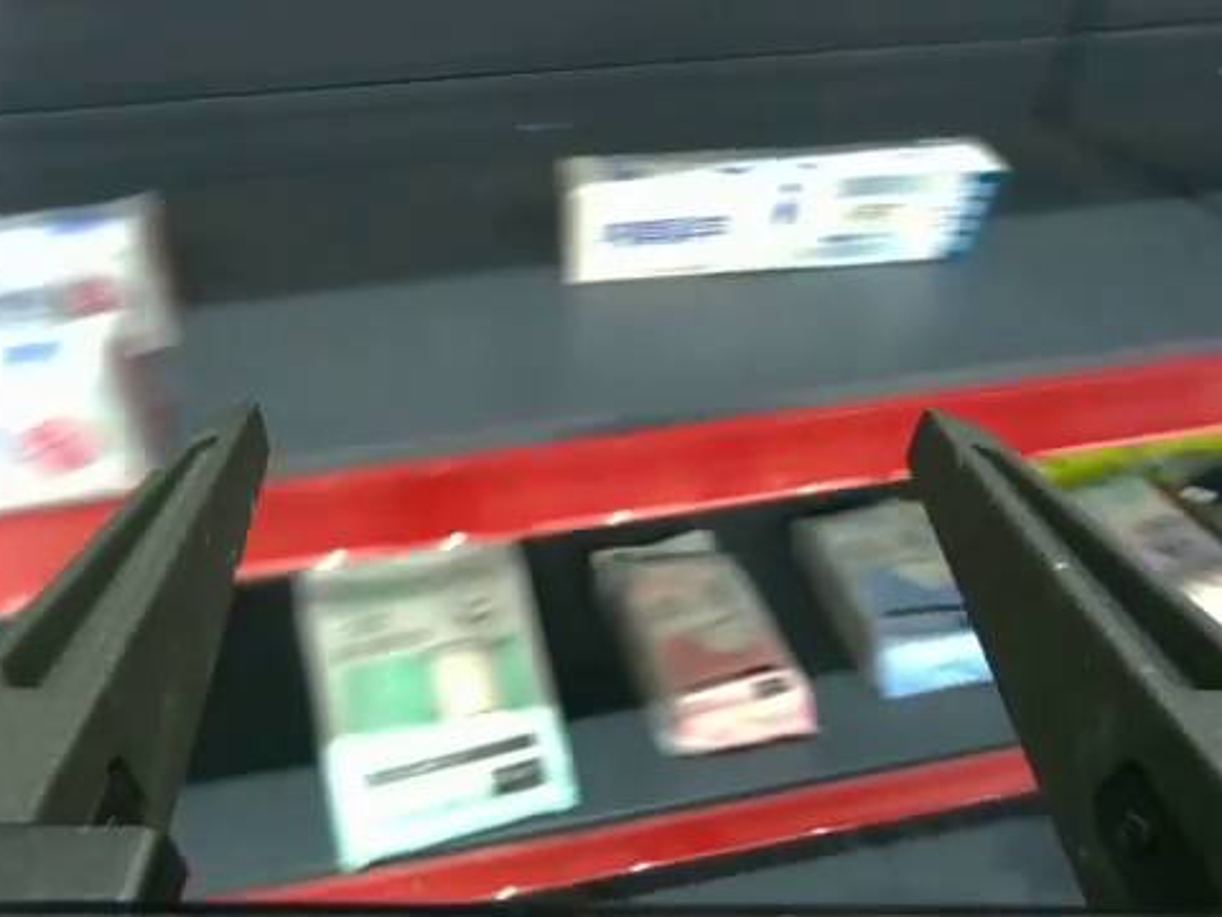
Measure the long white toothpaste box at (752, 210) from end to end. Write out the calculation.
True size ≈ 22.4 cm
Edges: (563, 221), (993, 197)
Apparent size = √((993 - 563)² + (221 - 197)²) = 431 px
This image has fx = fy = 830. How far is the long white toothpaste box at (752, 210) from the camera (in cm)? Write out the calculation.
Distance = focal length · true size / apparent size = 830 · 22.4 / 431 = 43.1 cm
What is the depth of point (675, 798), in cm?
66.7
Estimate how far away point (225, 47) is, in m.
0.528
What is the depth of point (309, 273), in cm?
47.1
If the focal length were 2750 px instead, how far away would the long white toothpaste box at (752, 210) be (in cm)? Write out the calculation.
Distance = focal length · true size / apparent size = 2750 · 22.4 / 431 = 142.9 cm
